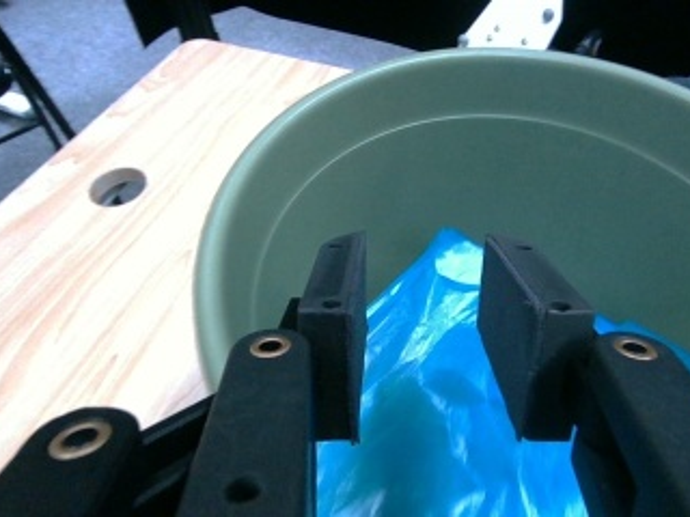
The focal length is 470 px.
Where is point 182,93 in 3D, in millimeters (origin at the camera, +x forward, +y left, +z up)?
(523, 177, 181)

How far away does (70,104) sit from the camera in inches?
59.04

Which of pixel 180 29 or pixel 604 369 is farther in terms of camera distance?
pixel 180 29

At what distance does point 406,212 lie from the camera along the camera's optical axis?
234 mm

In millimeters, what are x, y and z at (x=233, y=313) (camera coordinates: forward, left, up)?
(143, 33, -16)

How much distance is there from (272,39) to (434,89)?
1.623 m

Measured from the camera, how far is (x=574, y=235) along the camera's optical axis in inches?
8.92

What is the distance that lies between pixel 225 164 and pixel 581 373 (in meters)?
0.424

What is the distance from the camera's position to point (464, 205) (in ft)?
0.769

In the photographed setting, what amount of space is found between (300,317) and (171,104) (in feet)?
1.644

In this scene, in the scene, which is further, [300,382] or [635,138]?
[635,138]

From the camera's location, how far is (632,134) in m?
0.198

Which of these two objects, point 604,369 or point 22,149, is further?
point 22,149

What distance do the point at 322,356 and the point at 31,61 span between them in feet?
6.574

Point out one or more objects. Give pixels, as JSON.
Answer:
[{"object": "blue bag", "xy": [432, 397]}]

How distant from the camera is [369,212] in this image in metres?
0.228

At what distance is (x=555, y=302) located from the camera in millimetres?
74

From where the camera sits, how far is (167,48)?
1.668 metres
